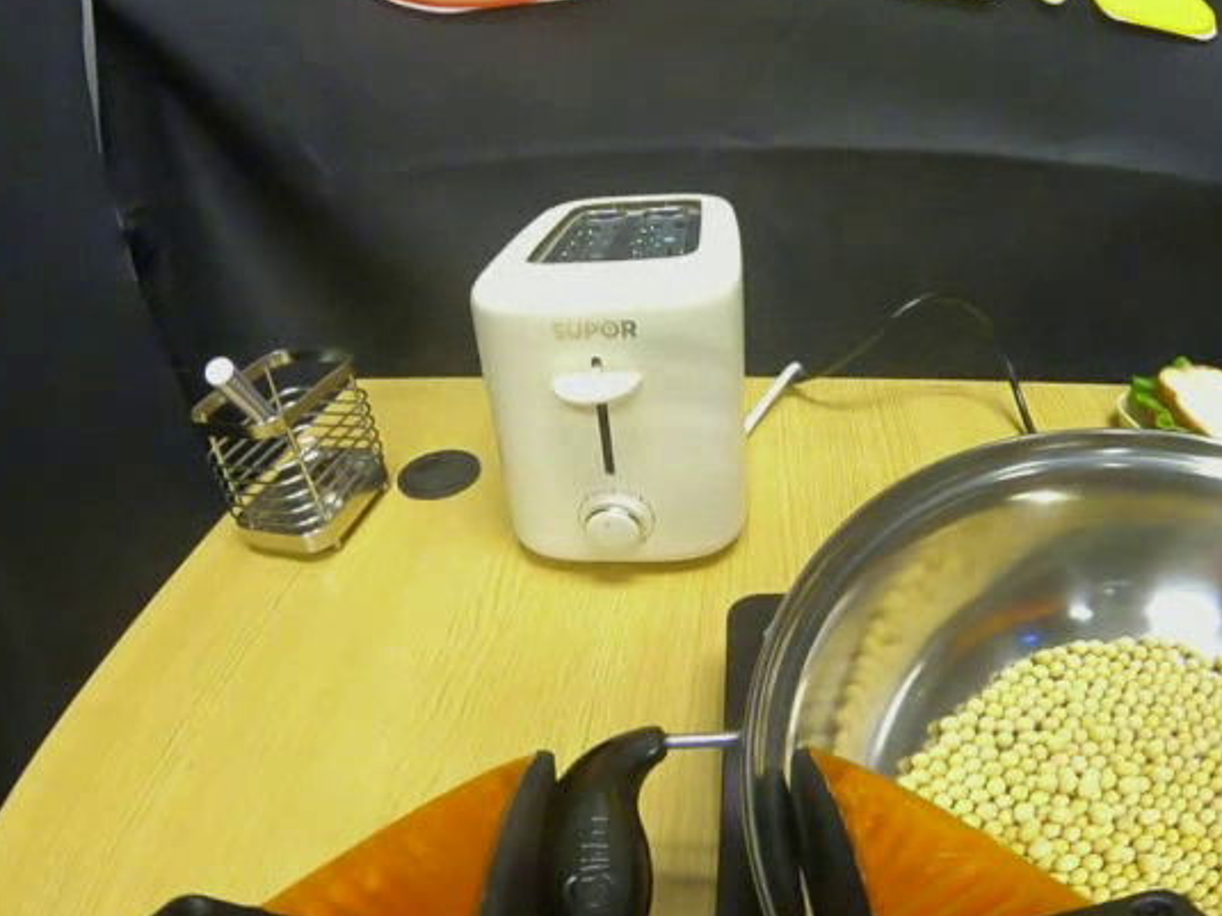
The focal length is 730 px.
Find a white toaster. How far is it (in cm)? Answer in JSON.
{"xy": [604, 304], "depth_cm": 27.3}
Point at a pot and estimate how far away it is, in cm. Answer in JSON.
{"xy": [1092, 533], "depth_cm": 21.9}
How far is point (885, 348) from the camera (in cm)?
59.7
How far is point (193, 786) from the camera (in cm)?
21.2
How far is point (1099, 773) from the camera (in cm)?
17.2
